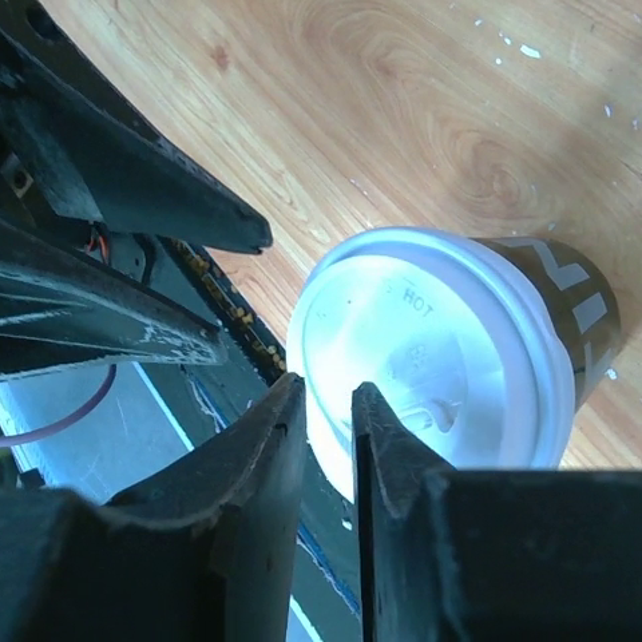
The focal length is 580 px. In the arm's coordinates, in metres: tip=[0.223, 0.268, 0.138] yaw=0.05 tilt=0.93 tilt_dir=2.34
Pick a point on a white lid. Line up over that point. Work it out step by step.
White lid: at (420, 317)
Spot straight below the gripper: (534, 309)
Gap right in the picture ≈ 0.018 m, after correcting for the viewing angle (in raw pixels, the point is left of the landing spot)
Gap up in the picture ≈ 0.018 m
Picture right, in the arm's axes = (cos(yaw), sin(yaw)) = (cos(0.05), sin(0.05)) = (0.999, 0.050)
Picture up, in the arm's axes = (-sin(yaw), cos(yaw)) = (-0.050, 0.999)
Move = gap right · picture right + gap up · picture up = 0.018 · (0.999, 0.050) + 0.018 · (-0.050, 0.999) = (0.017, 0.019) m
New position = tip + move = (0.223, 0.268) + (0.017, 0.019) = (0.240, 0.287) m
Length of the move = √(0.017² + 0.019²) = 0.025 m
Lined up before the move (within 0.02 m)? 0.025 ≥ 0.02, so no
